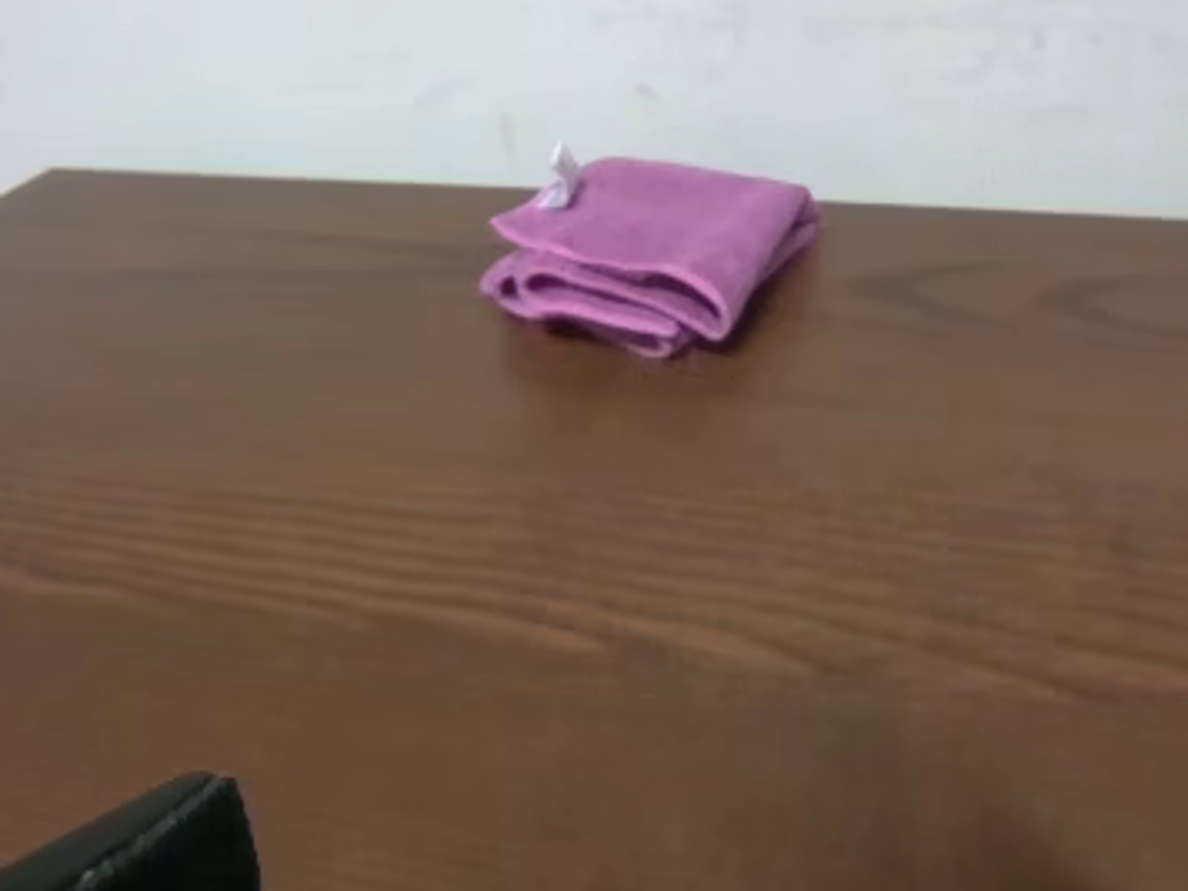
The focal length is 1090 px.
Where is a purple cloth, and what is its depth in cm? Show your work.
Pixel: (642, 265)
Opposite edges: (500, 233), (767, 277)
Size in pixels = sqrt((767 - 500)**2 + (277 - 233)**2) = 271 px
True size ~ 11.7 cm
Distance = focal length * true size / size in pixels = 1090 * 11.7 / 271 = 47.1 cm
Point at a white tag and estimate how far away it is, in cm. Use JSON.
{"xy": [558, 191], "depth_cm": 50.2}
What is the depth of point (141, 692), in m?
0.319
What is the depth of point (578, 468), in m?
0.409
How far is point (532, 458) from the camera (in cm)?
41.3
